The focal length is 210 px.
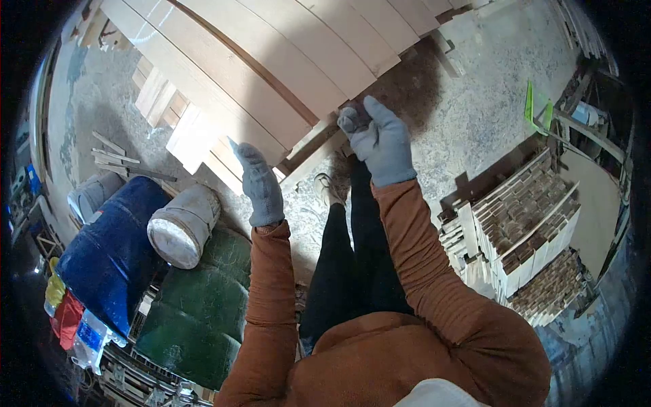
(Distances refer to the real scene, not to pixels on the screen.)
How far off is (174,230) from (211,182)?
1.217ft

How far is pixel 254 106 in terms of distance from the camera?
229mm

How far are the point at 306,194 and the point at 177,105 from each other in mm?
749

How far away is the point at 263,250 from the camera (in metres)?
0.274

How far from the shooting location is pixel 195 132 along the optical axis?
49.3cm

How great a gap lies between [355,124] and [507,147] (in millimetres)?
1281

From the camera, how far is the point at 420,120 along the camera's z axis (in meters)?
0.837

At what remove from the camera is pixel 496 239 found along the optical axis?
2.606 feet

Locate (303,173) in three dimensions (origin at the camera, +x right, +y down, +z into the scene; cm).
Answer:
(-11.6, -13.5, 89.6)

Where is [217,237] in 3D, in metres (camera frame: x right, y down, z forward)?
(-0.639, 0.184, 1.040)

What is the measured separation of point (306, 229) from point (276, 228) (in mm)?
942

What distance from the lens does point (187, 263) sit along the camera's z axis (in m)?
0.814

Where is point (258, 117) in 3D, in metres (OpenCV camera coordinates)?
(-0.091, -0.111, 0.238)

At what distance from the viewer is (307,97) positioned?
226mm

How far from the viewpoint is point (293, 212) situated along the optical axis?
1.134 meters

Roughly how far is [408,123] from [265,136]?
779mm

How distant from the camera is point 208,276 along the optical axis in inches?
34.43
